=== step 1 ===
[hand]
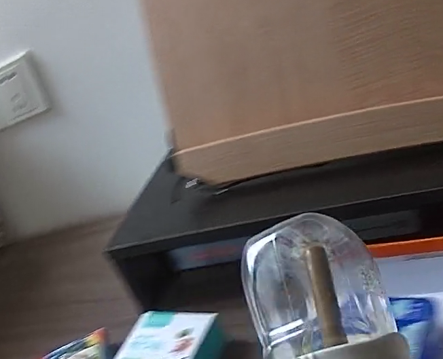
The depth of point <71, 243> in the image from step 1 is 64.8 centimetres.
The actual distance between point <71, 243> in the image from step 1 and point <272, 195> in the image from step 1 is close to 35.2 centimetres.
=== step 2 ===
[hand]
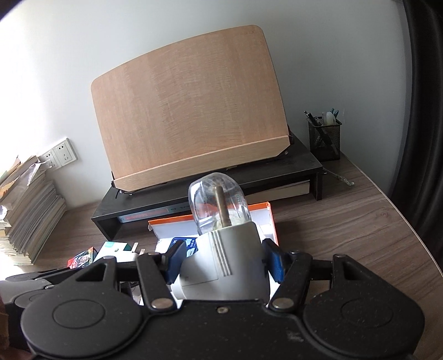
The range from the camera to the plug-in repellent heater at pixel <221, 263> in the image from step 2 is 10.1 centimetres.
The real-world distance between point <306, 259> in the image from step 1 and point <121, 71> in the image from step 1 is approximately 50.8 centimetres.
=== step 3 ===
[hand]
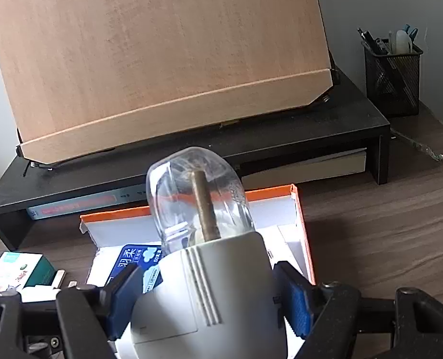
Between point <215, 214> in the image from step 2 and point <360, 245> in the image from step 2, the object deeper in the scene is point <360, 245> in the image from step 2.
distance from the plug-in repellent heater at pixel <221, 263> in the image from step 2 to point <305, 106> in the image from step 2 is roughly 50.5 centimetres
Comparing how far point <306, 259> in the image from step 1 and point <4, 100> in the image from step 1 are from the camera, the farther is point <4, 100> in the image from step 1.
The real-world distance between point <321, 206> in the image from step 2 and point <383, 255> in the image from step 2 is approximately 15.6 centimetres.
